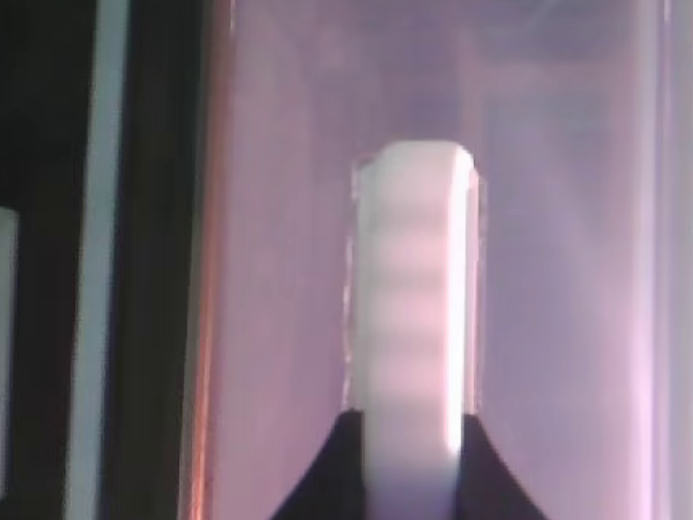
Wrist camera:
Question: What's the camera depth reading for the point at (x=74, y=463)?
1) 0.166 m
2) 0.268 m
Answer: 2) 0.268 m

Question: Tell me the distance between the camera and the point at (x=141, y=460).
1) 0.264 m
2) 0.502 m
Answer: 1) 0.264 m

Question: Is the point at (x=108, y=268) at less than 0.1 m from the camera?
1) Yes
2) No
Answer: 2) No

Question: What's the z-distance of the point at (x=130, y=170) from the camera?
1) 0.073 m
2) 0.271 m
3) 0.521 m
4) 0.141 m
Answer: 2) 0.271 m

